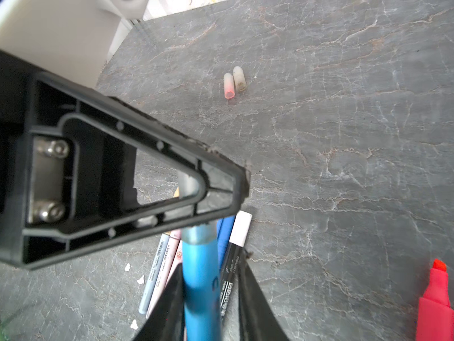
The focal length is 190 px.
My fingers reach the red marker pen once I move fourteen centimetres to the right, four centimetres down and one centimetre forward.
